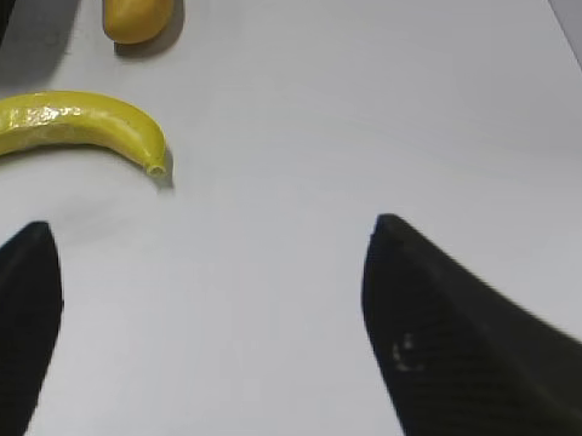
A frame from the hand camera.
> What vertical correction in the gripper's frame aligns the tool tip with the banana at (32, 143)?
9.8 centimetres down
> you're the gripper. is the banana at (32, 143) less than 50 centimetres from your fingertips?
yes
